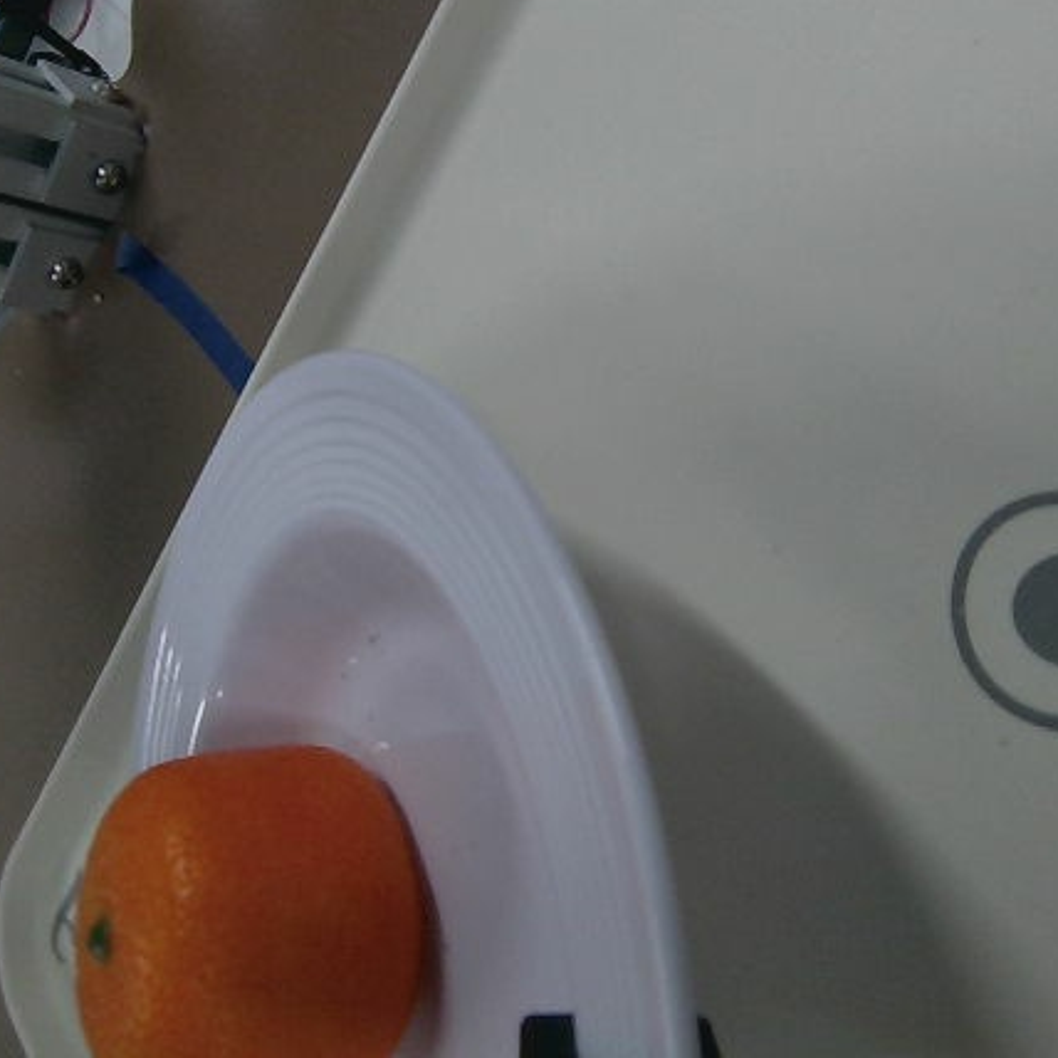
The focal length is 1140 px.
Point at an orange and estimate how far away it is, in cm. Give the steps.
Location: (253, 891)
Edges: (80, 902), (426, 902)
Apparent size = 426 − 80 = 346 px
True size ≈ 5.9 cm
Distance = focal length × true size ÷ apparent size = 1140 × 5.9 ÷ 346 = 19.4 cm
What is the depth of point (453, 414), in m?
0.176
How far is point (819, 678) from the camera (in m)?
0.195
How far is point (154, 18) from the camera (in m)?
0.336
